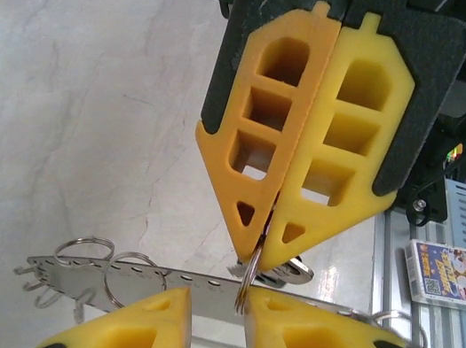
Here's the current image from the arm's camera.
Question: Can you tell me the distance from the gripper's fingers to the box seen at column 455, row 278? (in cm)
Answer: 34.7

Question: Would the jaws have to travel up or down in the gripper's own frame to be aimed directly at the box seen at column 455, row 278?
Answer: down

